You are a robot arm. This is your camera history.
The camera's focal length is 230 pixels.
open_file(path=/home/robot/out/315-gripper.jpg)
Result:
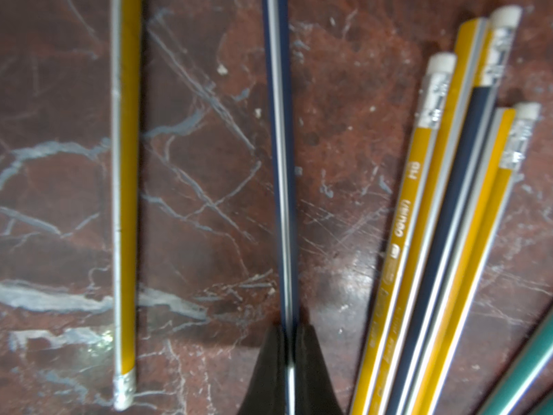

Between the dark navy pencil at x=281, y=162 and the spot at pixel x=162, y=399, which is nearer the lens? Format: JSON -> {"value": "dark navy pencil at x=281, y=162"}
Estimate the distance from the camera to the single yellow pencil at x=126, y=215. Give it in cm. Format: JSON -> {"value_cm": 8.1}
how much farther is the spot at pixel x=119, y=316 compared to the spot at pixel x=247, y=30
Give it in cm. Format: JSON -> {"value_cm": 2.2}
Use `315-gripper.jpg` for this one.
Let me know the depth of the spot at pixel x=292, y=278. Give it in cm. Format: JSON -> {"value_cm": 8.7}
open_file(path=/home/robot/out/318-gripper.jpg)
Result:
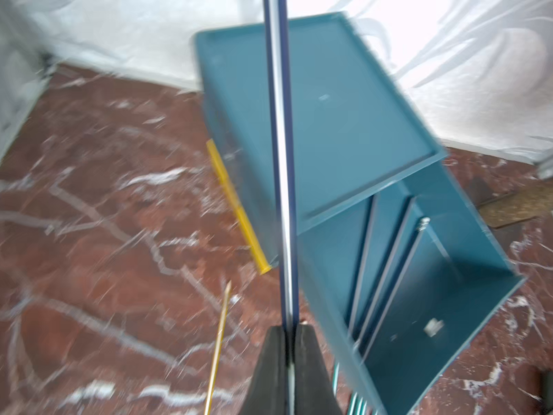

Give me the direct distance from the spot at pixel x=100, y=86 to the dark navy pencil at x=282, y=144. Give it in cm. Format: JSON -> {"value_cm": 53.0}
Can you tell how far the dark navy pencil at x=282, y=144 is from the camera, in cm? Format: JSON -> {"value_cm": 7.5}
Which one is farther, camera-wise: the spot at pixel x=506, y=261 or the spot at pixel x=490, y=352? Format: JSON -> {"value": "spot at pixel x=490, y=352"}
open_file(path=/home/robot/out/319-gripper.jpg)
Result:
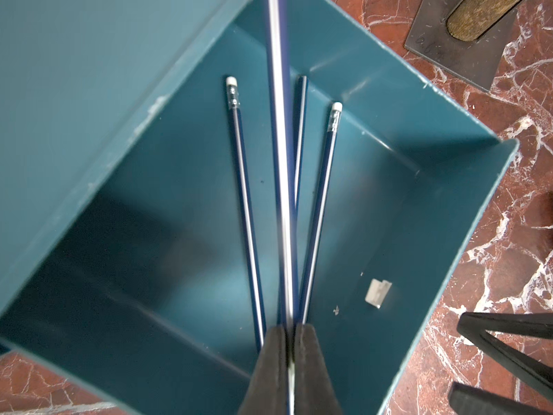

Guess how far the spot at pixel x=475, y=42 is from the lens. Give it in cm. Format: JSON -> {"value_cm": 33.5}
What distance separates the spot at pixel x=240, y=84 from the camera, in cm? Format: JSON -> {"value_cm": 15.9}
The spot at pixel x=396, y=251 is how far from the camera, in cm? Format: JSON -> {"value_cm": 13.7}
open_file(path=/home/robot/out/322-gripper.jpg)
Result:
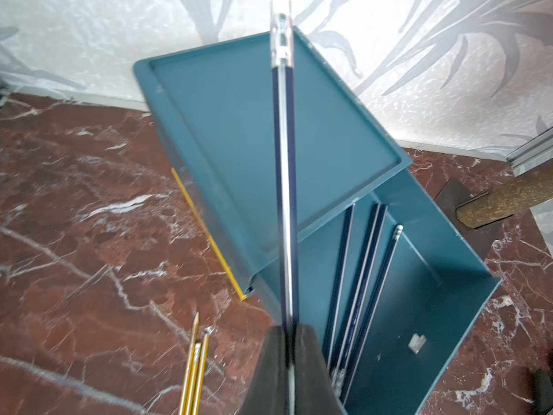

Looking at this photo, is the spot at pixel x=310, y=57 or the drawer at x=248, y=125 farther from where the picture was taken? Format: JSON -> {"value": "spot at pixel x=310, y=57"}
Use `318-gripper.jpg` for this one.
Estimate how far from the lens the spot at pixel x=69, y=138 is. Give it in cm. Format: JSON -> {"value_cm": 40.7}
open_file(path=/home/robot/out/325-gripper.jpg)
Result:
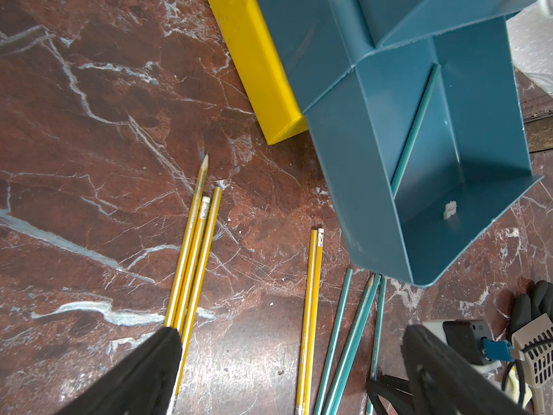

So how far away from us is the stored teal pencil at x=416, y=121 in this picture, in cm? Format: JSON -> {"value_cm": 21.8}
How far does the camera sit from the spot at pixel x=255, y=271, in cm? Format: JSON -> {"value_cm": 23.6}
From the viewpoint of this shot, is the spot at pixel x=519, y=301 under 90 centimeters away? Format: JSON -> {"value": true}
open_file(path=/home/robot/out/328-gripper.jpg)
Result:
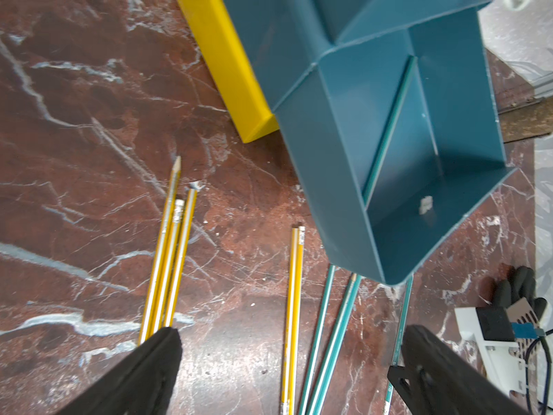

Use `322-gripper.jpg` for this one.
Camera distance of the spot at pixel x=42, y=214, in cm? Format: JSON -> {"value_cm": 36.5}
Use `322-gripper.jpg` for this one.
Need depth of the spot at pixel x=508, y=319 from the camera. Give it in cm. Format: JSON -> {"value_cm": 41.6}
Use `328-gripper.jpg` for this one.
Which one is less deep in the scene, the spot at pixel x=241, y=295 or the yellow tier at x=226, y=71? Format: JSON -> {"value": "yellow tier at x=226, y=71"}
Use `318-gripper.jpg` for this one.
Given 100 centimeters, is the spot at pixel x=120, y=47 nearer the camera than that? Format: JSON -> {"value": true}
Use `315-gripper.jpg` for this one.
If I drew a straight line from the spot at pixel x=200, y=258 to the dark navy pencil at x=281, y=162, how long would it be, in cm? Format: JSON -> {"value_cm": 4.6}
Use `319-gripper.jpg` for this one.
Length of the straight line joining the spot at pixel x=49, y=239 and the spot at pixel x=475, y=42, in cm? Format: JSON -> {"value_cm": 51.9}
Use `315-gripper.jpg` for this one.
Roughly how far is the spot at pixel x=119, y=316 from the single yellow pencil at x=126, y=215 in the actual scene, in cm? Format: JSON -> {"value_cm": 3.8}
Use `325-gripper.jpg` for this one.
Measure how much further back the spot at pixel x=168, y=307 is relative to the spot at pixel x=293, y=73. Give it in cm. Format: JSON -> {"value_cm": 4.7}
